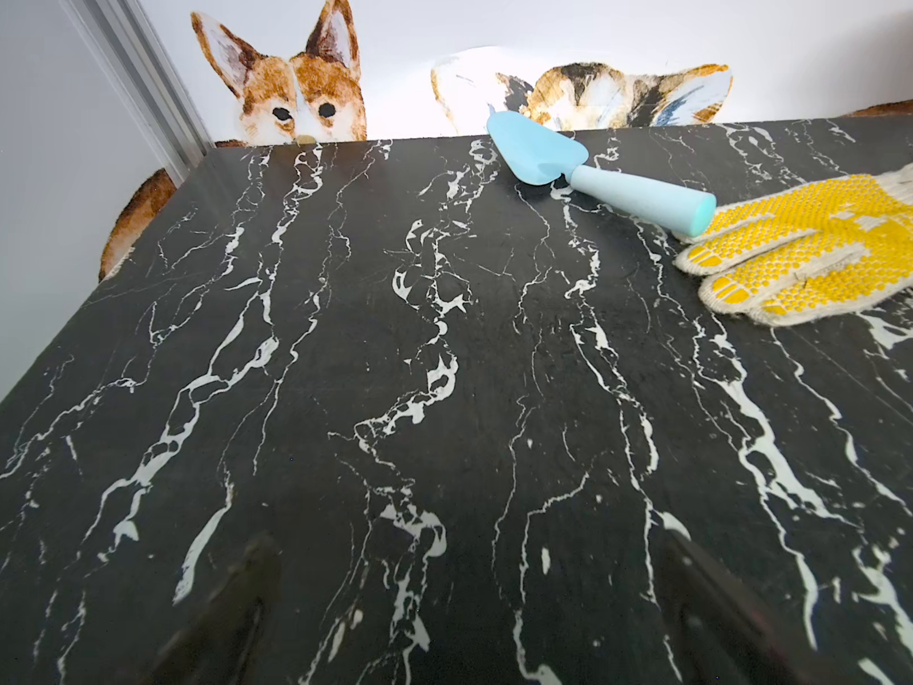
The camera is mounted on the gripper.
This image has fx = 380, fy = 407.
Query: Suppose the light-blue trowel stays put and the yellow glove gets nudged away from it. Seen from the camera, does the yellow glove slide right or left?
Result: right
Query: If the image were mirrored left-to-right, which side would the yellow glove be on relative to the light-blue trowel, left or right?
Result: left
